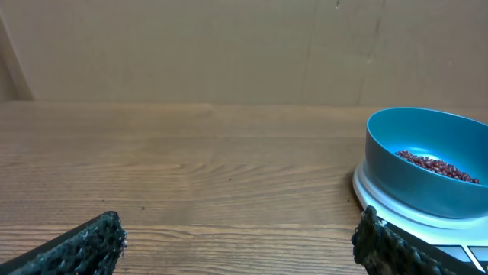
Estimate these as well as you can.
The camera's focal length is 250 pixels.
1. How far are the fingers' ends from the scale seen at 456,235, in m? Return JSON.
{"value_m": 0.295}
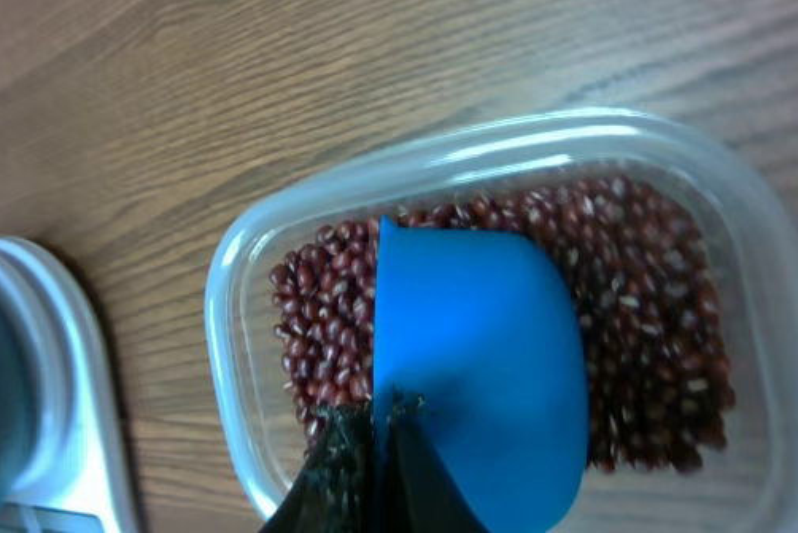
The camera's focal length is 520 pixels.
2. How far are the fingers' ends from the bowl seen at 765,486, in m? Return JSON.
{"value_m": 0.149}
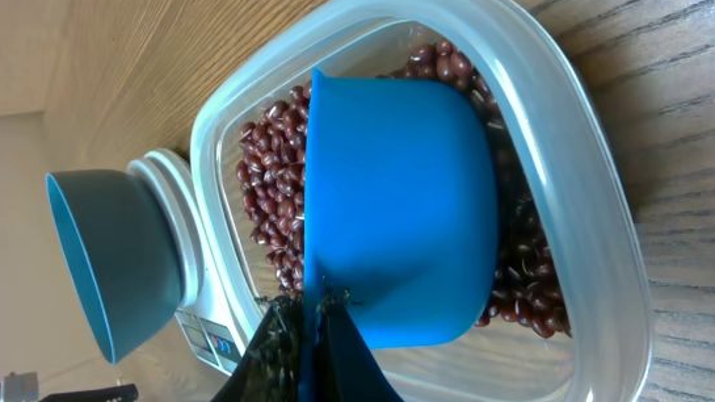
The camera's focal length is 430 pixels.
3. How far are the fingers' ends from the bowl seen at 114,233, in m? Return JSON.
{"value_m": 0.257}
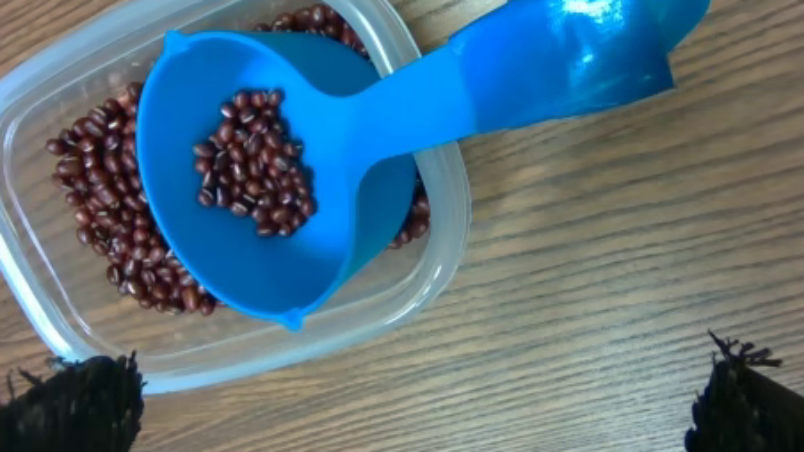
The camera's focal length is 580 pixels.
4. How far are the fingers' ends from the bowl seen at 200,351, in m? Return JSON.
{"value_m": 0.129}
